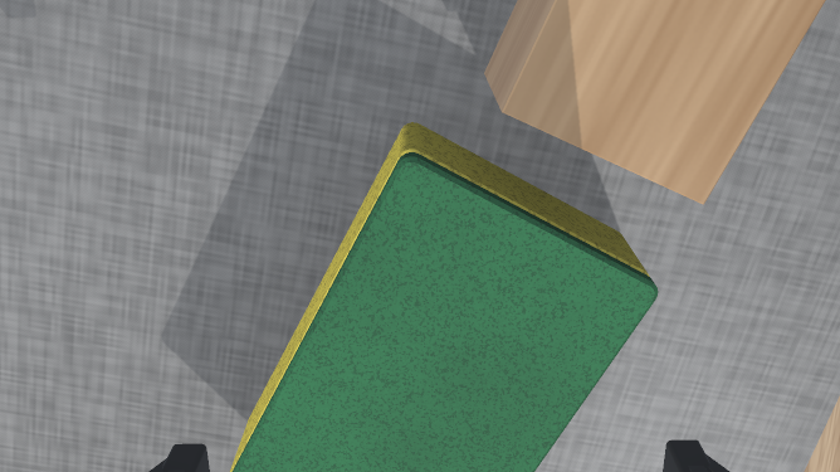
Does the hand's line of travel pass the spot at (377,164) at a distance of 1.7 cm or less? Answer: No.
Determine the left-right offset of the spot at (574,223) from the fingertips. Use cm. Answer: 3.5 cm to the right, roughly.
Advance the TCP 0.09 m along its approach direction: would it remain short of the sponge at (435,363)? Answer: No.
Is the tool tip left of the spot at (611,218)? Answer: Yes.
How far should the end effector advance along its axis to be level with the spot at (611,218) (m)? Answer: I'd say 0.090 m.
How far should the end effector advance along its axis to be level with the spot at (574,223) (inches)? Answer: Approx. 2.7 in.
